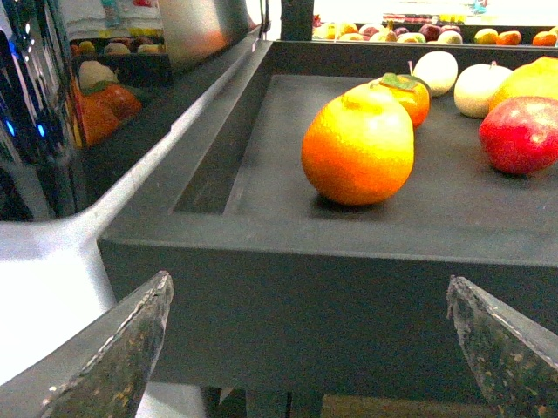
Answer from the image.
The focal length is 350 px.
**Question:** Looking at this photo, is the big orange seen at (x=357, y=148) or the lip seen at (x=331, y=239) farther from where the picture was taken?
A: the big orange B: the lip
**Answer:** A

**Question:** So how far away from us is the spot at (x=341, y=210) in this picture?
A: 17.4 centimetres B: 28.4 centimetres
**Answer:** B

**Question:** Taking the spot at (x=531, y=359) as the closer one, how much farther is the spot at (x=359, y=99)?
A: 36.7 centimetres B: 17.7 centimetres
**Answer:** B

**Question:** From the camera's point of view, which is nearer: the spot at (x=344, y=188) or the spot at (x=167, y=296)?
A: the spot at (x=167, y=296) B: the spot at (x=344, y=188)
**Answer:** A

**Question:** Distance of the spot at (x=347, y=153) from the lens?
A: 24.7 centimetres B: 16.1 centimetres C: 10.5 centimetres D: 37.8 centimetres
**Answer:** A

